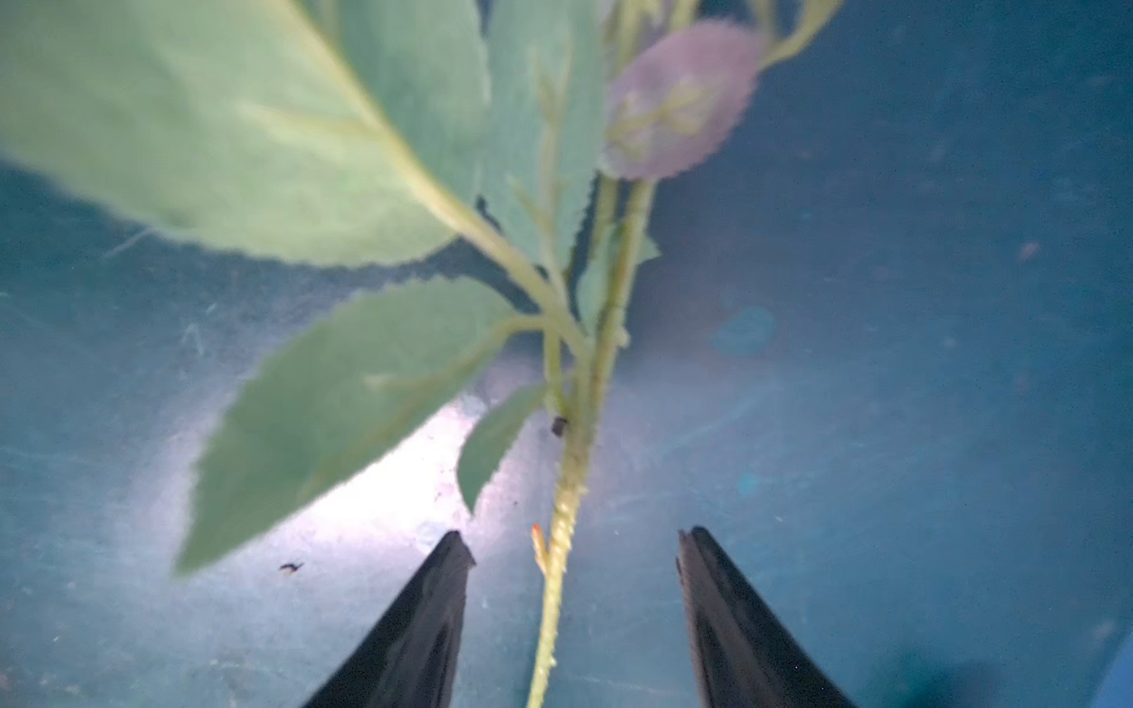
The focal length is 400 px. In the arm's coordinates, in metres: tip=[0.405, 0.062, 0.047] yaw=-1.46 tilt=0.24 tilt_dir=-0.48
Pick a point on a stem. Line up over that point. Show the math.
Stem: at (570, 479)
Spot straight below the gripper: (553, 480)
Offset right in the picture ≈ 0.006 m
Offset up in the picture ≈ 0.000 m
Picture right, in the arm's axes = (cos(yaw), sin(yaw)) = (cos(-1.46), sin(-1.46)) = (0.111, -0.994)
Picture up, in the arm's axes = (-sin(yaw), cos(yaw)) = (0.994, 0.111)
Move = offset right × picture right + offset up × picture up = 0.006 × (0.111, -0.994) + 0.000 × (0.994, 0.111) = (0.001, -0.006) m
New position = tip + move = (0.405, 0.062) + (0.001, -0.006) = (0.406, 0.056) m
Length of the move = √(0.001² + (-0.006)²) = 0.006 m
Lined up before moving (within 0.02 m)? 0.006 < 0.02, so yes
